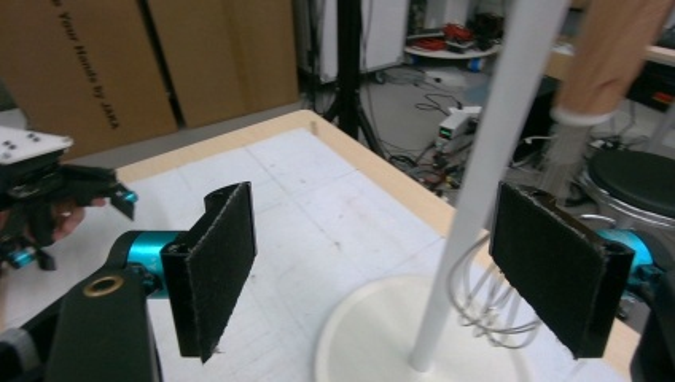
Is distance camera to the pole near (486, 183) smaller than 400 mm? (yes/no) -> yes
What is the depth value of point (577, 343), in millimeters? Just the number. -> 73
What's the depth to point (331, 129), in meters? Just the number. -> 0.754
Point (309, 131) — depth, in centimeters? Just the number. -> 74.8
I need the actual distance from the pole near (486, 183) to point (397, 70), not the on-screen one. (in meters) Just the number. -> 2.702
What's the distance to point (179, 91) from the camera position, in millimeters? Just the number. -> 1837
